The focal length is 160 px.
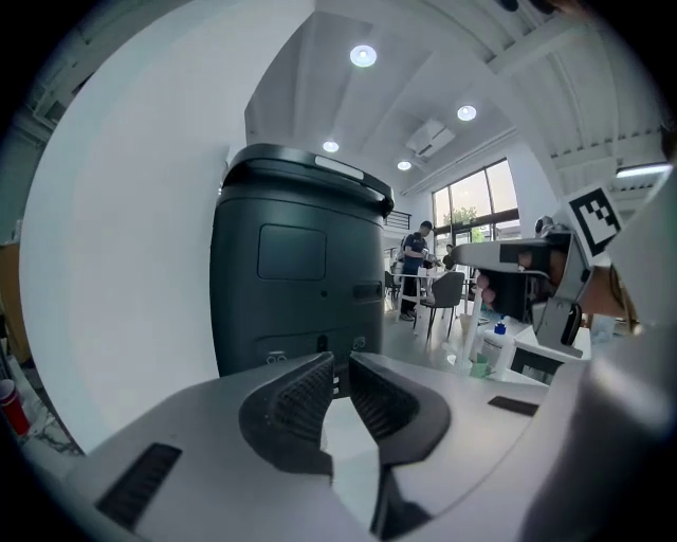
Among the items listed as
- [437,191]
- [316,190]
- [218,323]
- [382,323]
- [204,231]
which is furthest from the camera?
[437,191]

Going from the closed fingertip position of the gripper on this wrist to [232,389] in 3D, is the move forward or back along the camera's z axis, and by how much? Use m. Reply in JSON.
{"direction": "back", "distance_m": 0.057}

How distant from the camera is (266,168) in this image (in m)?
0.300

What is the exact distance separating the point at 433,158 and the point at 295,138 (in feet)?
16.774

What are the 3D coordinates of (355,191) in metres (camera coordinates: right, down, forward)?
(0.042, -0.225, 0.410)

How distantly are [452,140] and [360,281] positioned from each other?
266.37 inches

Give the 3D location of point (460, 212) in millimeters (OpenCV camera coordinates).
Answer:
(4269, -2150, 4701)

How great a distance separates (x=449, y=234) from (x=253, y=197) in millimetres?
6632

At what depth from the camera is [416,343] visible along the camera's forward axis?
5.387 ft

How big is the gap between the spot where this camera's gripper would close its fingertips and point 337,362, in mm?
360

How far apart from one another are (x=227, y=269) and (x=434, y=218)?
23.806ft

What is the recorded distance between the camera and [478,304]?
25.7cm

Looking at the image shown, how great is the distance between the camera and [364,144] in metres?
4.859

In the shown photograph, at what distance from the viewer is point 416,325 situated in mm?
2198

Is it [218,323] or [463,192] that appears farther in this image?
[463,192]

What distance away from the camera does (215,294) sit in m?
0.299

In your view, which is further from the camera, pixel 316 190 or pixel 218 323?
pixel 316 190

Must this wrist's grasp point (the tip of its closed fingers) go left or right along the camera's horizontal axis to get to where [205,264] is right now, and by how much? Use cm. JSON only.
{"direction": "left", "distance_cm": 23.4}

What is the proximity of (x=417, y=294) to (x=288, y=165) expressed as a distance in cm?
199.0

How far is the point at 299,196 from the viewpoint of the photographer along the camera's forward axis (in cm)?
35.6

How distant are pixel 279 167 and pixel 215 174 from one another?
14.1cm

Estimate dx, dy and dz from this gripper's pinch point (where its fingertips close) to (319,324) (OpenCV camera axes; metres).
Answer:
(-0.059, 0.075, 0.273)

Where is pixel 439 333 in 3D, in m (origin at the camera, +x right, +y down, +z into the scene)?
(1.298, 0.806, 1.827)

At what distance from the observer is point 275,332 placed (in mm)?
332

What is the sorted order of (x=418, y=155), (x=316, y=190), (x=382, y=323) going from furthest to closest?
(x=418, y=155) > (x=382, y=323) > (x=316, y=190)

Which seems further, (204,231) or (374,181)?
(374,181)

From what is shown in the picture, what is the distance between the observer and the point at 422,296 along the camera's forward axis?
187.8 cm
